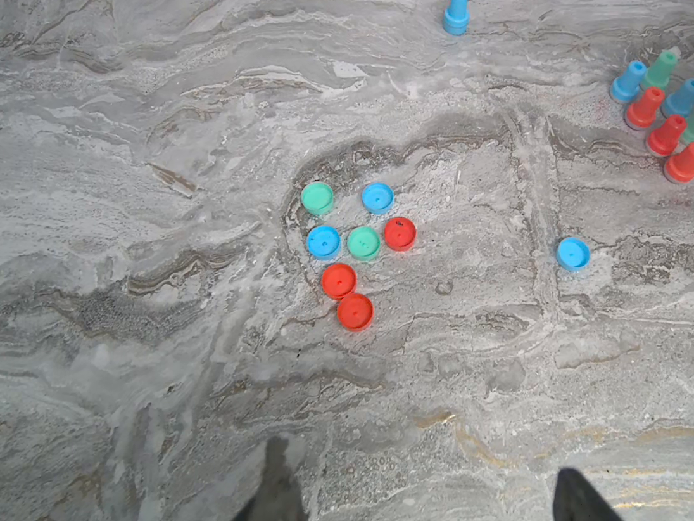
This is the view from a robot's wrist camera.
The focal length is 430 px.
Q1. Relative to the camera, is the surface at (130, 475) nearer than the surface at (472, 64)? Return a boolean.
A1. True

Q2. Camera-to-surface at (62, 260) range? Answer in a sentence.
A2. That's 370 mm.

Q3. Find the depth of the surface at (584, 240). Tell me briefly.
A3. 329 mm.

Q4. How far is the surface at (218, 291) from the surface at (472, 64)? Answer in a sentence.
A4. The distance is about 314 mm.

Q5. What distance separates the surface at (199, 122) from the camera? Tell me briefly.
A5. Looks like 415 mm.

